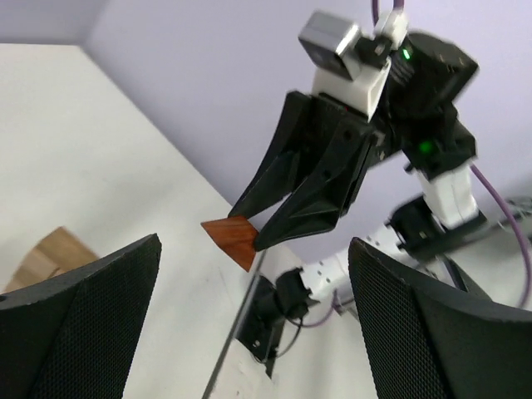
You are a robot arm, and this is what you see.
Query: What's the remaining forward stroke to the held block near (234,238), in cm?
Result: About 6cm
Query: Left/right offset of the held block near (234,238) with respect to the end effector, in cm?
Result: 2cm left
